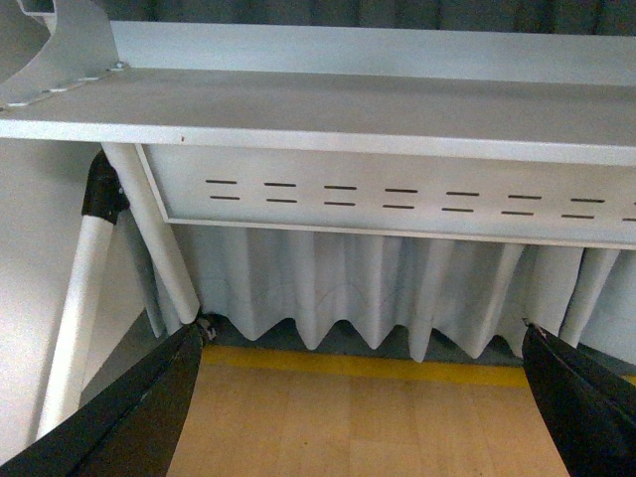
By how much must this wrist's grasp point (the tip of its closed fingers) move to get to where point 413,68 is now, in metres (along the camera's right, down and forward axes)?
(0.120, -0.258, 0.428)

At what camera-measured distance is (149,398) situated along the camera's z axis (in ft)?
0.245

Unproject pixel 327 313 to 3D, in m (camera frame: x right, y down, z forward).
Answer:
(0.020, 0.141, 0.808)

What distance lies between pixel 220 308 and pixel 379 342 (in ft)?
1.109

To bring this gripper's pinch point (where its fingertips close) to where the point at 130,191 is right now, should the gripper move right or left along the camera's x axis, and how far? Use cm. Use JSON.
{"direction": "left", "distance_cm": 25.5}

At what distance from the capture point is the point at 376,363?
0.796 m

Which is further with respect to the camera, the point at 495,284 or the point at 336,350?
the point at 336,350

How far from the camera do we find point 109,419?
0.220ft

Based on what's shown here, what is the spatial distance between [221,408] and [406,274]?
42.2 cm

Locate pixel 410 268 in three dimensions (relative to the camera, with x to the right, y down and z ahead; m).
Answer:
(0.175, 0.046, 0.745)

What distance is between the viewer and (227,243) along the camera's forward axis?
0.709 meters

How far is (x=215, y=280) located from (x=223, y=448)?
1.004 feet

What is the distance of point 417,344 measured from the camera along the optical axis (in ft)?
2.626

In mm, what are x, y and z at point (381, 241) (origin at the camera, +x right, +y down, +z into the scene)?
(110, -4, 688)

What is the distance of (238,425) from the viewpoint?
2.262 ft

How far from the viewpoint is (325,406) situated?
2.371 ft

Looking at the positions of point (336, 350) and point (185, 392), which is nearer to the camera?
point (185, 392)

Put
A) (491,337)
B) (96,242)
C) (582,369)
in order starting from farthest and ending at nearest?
(491,337) > (96,242) > (582,369)

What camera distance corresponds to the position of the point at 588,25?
0.534 meters

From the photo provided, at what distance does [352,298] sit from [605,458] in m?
0.723

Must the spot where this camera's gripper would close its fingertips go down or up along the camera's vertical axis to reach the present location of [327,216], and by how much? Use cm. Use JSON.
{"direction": "up", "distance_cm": 6.1}

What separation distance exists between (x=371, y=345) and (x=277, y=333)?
0.199 m

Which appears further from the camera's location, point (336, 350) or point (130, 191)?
point (336, 350)

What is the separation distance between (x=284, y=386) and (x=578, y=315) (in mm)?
542

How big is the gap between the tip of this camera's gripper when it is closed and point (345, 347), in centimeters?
75.1

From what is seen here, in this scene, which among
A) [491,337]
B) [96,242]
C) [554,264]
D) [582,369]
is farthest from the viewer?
[491,337]

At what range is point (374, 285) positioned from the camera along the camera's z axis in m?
0.734
